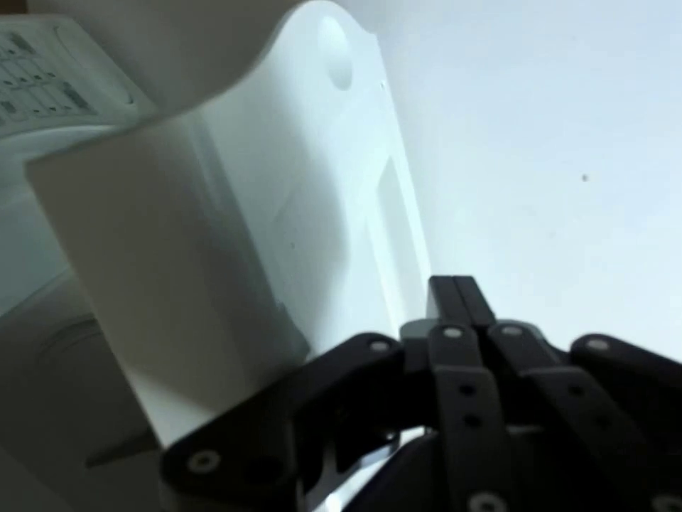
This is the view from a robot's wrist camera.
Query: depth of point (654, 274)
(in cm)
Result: 39.6
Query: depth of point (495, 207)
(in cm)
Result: 39.7
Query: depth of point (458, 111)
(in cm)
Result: 37.1
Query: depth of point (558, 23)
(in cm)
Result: 33.5
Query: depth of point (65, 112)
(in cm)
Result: 31.9
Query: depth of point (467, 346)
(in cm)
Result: 12.2
